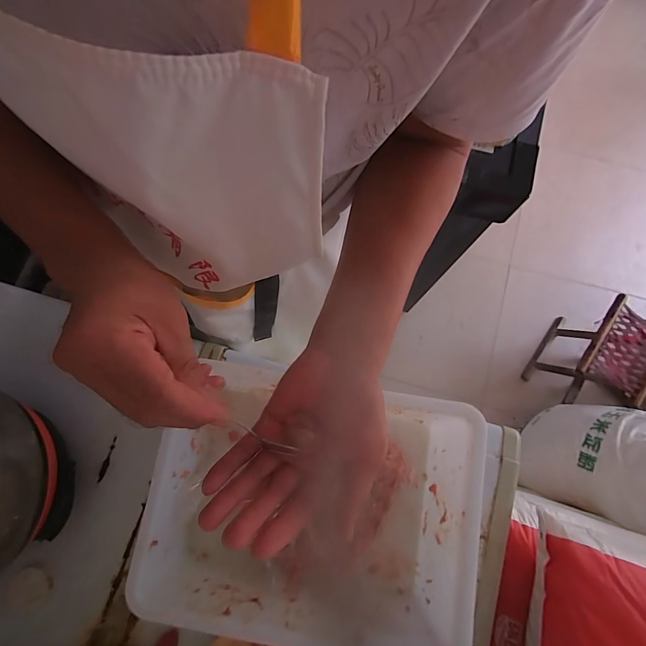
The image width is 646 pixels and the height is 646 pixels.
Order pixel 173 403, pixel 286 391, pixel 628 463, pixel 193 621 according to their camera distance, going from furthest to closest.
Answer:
pixel 628 463, pixel 193 621, pixel 286 391, pixel 173 403

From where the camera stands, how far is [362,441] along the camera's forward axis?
0.867ft

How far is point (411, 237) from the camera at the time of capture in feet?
1.046

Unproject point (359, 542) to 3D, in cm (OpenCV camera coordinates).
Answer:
(4.6, 28.4, 44.2)

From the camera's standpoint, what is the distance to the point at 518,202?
2.213ft

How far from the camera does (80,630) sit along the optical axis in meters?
0.453

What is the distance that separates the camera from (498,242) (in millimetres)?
1635

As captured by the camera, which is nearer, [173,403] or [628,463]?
[173,403]

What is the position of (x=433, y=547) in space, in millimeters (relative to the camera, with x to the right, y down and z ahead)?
(140, 286, 440)

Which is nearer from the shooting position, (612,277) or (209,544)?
(209,544)

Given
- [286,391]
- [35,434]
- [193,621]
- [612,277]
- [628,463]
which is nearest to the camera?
[286,391]

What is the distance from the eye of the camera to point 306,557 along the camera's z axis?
0.438 m

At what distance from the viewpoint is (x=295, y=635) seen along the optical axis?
1.179 ft

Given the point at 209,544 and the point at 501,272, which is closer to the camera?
the point at 209,544

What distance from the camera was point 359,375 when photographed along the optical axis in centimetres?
28.1

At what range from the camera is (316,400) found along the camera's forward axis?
0.273m

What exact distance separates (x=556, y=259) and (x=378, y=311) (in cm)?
171.8

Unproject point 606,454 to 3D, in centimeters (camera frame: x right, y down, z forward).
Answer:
(79.8, 37.7, 101.6)

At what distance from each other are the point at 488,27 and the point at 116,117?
0.663ft

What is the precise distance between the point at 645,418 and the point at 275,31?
1369mm

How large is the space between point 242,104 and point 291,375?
0.192 meters

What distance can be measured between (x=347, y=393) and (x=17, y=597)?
1.904ft

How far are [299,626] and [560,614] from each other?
1.092ft
